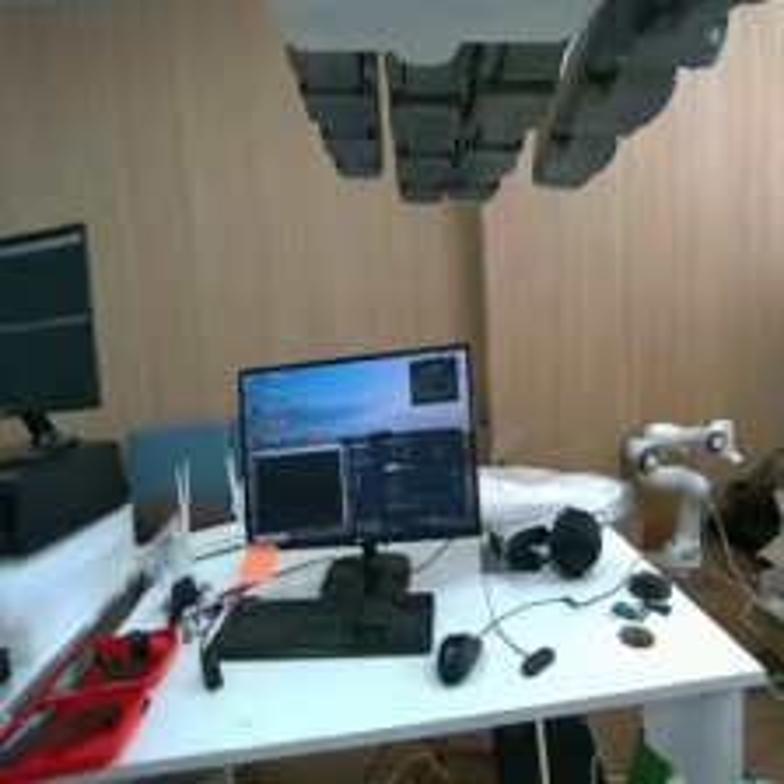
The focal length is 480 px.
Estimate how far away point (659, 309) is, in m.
2.72
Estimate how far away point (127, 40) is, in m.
2.65
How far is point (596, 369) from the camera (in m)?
2.69
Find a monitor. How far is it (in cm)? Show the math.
Pixel: (358, 449)
Edges: (242, 457), (472, 441)
Size in pixels = √((472 − 242)² + (457 − 441)²) = 231 px
Actual size ≈ 53.8 cm
Depth = focal length × actual size / size in pixels = 480 × 53.8 / 231 = 111.8 cm
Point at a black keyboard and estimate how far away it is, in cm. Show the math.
Pixel: (404, 624)
Edges: (218, 631), (431, 623)
Size in pixels = √((431 − 218)² + (631 − 623)²) = 213 px
Actual size ≈ 43.5 cm
Depth = focal length × actual size / size in pixels = 480 × 43.5 / 213 = 98.0 cm
